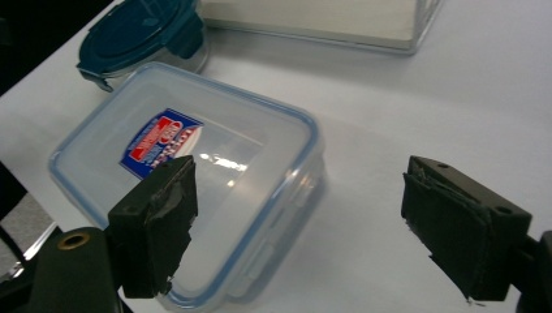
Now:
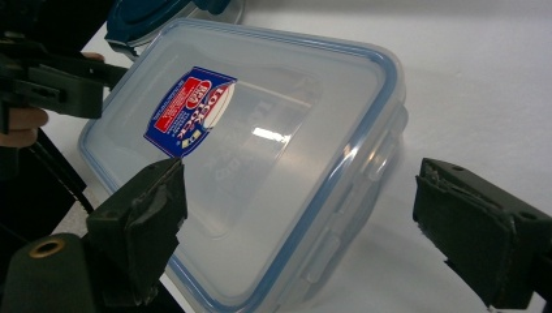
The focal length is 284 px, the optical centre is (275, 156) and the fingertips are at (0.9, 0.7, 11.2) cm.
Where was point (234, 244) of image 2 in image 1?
[196, 252]
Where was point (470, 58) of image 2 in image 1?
[378, 118]
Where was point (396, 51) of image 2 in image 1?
[323, 112]
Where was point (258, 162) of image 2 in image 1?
[219, 187]
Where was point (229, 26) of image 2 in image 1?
[199, 79]
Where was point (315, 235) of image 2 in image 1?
[255, 244]
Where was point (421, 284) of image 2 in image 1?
[335, 288]
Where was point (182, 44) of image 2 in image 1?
[156, 87]
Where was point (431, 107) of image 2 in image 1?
[349, 152]
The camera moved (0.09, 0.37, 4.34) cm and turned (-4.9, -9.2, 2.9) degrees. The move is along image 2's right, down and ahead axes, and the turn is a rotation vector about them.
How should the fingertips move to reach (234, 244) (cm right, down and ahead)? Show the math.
In image 1: (196, 252)
Lens distortion: small
Corrected for the turn = (196, 252) rotated by (4.9, 9.2, -2.9) degrees = (249, 226)
Shift in y = 226 - 244 = -18 px
Pixels from centre = 226 - 156 = 70 px
Depth = (focal length × move down - pixels from centre × move ahead) / shift = (284 × 0.37 - 70 × 4.34) / (-18) = (105.08 - 303.8) / (-18) = -198.72 / (-18) = 11.0 cm
Right of the camera = (x - centre x) × depth / focal length = (234 - 275) × 11.0 / 284 = -1.6 cm
Down from the camera = (y - centre y) × depth / focal length = (244 - 156) × 11.0 / 284 = 3.4 cm
Offset = (right, down, depth) - fingertips = (-1.6, 3.4, 11.0) - (0.9, 0.7, 11.2) = (-2.5, 2.7, -0.2) cm
Between the fingers? no
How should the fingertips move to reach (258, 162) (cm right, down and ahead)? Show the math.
In image 1: (219, 187)
Lens distortion: small
Corrected for the turn = (219, 187) rotated by (4.9, 9.2, -2.9) degrees = (266, 164)
Shift in x = 266 - 258 = 8 px, too small to triangulate
Depth by eye ≈ 11.6 cm
Right of the camera = (x - centre x) × depth / focal length = (258 - 275) × 11.6 / 284 = -0.7 cm
Down from the camera = (y - centre y) × depth / focal length = (162 - 156) × 11.6 / 284 = 0.2 cm
Offset = (right, down, depth) - fingertips = (-0.7, 0.2, 11.6) - (0.9, 0.7, 11.2) = (-1.6, -0.5, 0.4) cm
Between the fingers? yes
